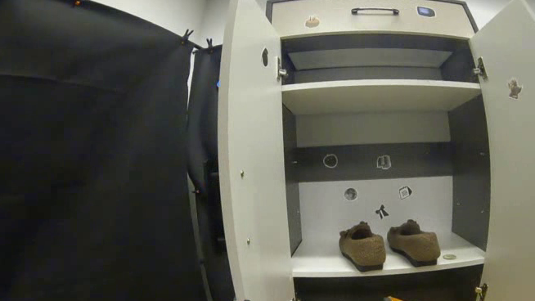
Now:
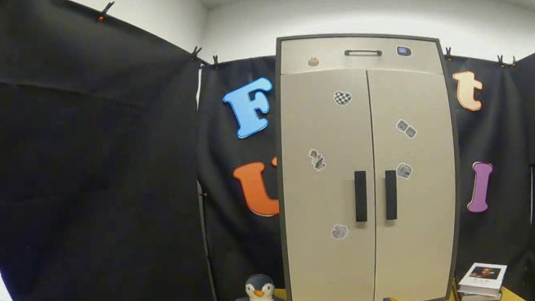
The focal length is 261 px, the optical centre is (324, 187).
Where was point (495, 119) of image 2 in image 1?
hidden
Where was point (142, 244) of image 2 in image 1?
[122, 248]
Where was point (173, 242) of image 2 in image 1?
[160, 246]
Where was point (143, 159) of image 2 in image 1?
[122, 151]
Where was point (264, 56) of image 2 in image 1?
hidden
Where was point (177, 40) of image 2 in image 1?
[172, 26]
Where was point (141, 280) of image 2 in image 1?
[122, 288]
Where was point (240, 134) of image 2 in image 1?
hidden
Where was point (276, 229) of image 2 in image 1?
hidden
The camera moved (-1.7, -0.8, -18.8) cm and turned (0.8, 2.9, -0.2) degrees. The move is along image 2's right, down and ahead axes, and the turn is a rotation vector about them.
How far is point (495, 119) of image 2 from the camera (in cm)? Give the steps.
Match in image 1: hidden, so can't triangulate
Estimated depth ≈ 117.3 cm
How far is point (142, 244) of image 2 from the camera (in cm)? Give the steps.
Match in image 1: (122, 248)
Lens distortion: too large to triangulate
Estimated depth ≈ 84.8 cm
